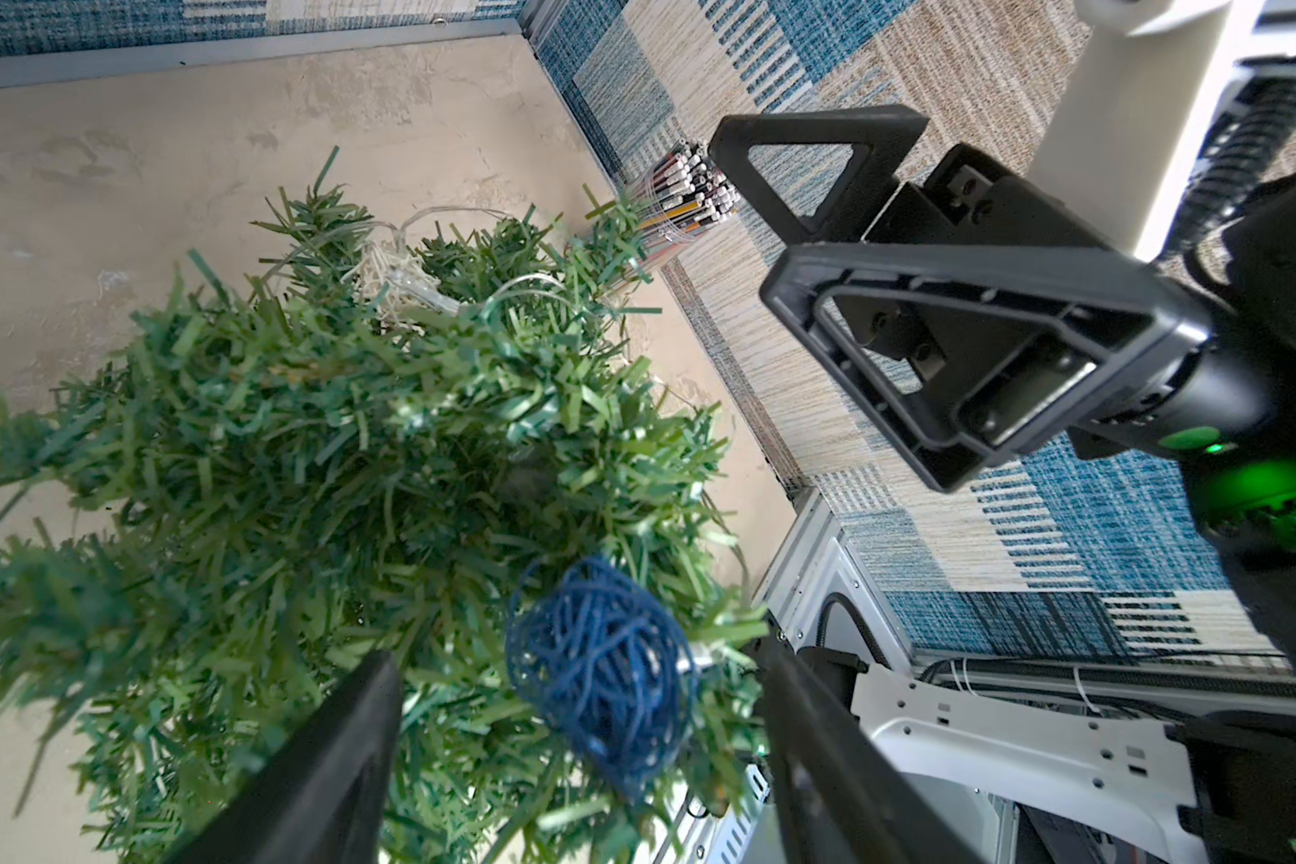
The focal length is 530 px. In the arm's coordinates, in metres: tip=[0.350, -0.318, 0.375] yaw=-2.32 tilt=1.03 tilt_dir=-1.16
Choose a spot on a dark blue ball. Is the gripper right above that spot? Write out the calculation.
Dark blue ball: at (601, 689)
Spot straight below the gripper: (587, 679)
Gap right in the image ≈ -0.001 m
Gap up in the image ≈ -0.001 m
Image right, in the arm's axes = (cos(yaw), sin(yaw)) = (cos(-2.32), sin(-2.32)) = (-0.681, -0.732)
Image up, in the arm's axes = (-sin(yaw), cos(yaw)) = (0.732, -0.681)
Move = gap right · image right + gap up · image up = -0.001 · (-0.681, -0.732) + (-0.001) · (0.732, -0.681) = (0.000, 0.001) m
Target = tip + move = (0.350, -0.318) + (0.000, 0.001) = (0.350, -0.317) m
Distance to move = √(0.000² + 0.001²) = 0.001 m
Lined up (within 0.02 m)? 0.001 < 0.02, so yes
